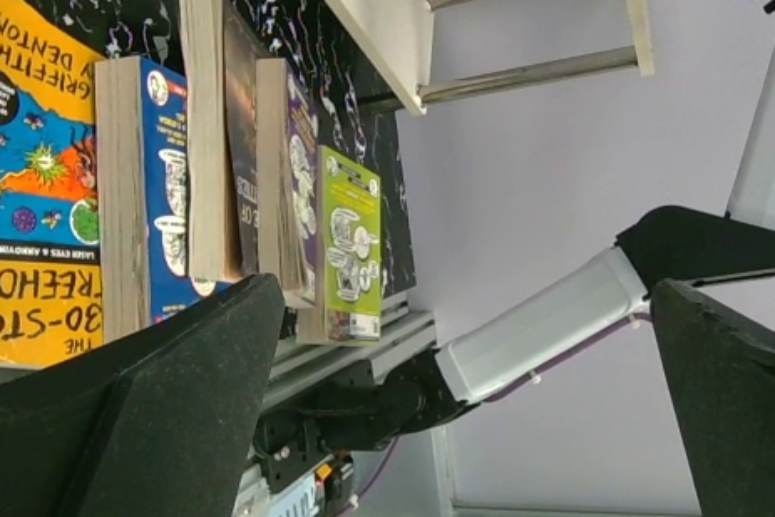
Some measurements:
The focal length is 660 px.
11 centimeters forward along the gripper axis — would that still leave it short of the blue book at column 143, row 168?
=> yes
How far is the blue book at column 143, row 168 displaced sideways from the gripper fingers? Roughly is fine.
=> 21 centimeters left
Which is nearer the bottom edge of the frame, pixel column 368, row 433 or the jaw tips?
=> pixel column 368, row 433
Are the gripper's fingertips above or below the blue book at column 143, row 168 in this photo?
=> below
